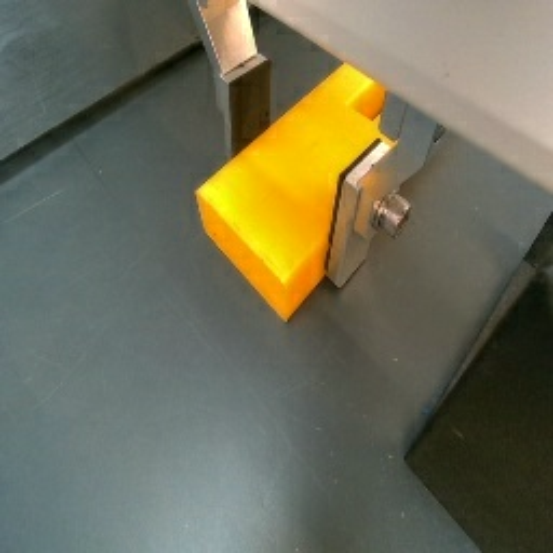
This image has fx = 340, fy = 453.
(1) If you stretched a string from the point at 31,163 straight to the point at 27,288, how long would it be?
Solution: 0.070 meters
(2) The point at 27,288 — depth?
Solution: 0.149 meters
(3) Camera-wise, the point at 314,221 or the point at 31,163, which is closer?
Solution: the point at 314,221
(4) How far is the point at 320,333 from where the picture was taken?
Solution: 0.129 meters
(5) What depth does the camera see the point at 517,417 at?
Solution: 0.062 meters
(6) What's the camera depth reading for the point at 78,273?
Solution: 0.151 meters
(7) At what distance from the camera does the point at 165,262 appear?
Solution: 0.150 meters
